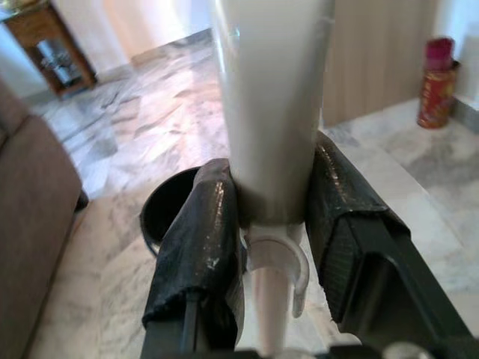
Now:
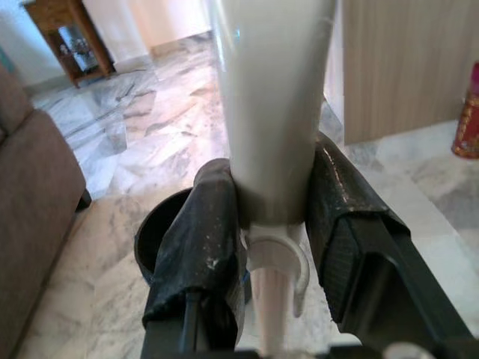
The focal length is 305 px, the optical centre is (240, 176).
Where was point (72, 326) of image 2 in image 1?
[84, 312]
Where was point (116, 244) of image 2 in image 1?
[117, 235]
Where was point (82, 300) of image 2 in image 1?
[90, 288]
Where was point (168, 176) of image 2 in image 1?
[161, 171]
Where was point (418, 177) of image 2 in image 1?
[390, 148]
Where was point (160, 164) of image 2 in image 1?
[152, 161]
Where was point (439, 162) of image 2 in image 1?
[407, 134]
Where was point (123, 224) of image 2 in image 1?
[123, 218]
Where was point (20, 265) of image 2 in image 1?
[31, 256]
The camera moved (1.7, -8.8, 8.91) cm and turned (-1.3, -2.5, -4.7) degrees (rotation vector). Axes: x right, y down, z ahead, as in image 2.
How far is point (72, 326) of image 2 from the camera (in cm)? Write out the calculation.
In image 1: (84, 312)
Lens distortion: small
With the camera's turn undone = (84, 312) rotated by (1.3, 2.5, 4.7) degrees = (92, 289)
Shift in y = 289 − 326 = -37 px
Pixels from centre = 289 − 176 = 113 px
Depth = (focal length × move down − pixels from centre × move ahead) / shift = (305 × (-8.8) − 113 × 8.91) / (-37) = (-2684 − 1006.83) / (-37) = -3690.83 / (-37) = 99.8 cm
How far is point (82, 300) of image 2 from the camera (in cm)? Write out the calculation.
In image 1: (90, 288)
Lens distortion: small
With the camera's turn undone = (90, 288) rotated by (1.3, 2.5, 4.7) degrees = (99, 266)
Shift in y = 266 − 300 = -34 px
Pixels from centre = 266 − 176 = 90 px
Depth = (focal length × move down − pixels from centre × move ahead) / shift = (305 × (-8.8) − 90 × 8.91) / (-34) = (-2684 − 801.9) / (-34) = -3485.9 / (-34) = 102.5 cm
